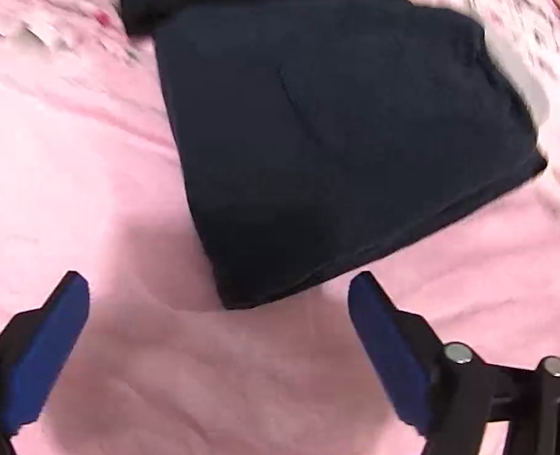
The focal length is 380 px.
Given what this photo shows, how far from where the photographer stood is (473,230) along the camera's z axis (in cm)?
20.7

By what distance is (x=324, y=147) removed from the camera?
0.554ft

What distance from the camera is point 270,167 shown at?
0.539 feet

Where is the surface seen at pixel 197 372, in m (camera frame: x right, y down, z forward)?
(-0.033, 0.062, 0.150)

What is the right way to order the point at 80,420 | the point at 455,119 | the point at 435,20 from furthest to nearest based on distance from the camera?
the point at 435,20, the point at 455,119, the point at 80,420

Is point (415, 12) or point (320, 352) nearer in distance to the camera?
point (320, 352)

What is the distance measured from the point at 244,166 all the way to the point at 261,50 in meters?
0.071

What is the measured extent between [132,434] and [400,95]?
203 millimetres

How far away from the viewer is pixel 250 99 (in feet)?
0.577

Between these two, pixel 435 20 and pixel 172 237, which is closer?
pixel 172 237

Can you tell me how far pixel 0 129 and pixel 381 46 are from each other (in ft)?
0.807

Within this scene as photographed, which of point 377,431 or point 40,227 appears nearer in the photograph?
point 377,431

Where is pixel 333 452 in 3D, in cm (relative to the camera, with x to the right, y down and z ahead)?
(2.6, 9.4, 13.8)

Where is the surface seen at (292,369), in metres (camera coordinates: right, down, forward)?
(0.007, 0.061, 0.156)

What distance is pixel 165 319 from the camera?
0.159 m

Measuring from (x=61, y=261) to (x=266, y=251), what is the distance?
0.328 ft

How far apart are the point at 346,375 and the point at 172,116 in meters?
0.149

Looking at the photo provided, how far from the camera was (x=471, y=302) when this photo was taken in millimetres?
182

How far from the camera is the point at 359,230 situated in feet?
0.524

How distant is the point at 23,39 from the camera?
0.232m

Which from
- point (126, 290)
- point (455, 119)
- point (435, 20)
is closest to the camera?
point (126, 290)

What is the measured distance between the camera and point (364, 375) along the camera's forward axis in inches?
6.21

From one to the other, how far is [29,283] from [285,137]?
0.142m
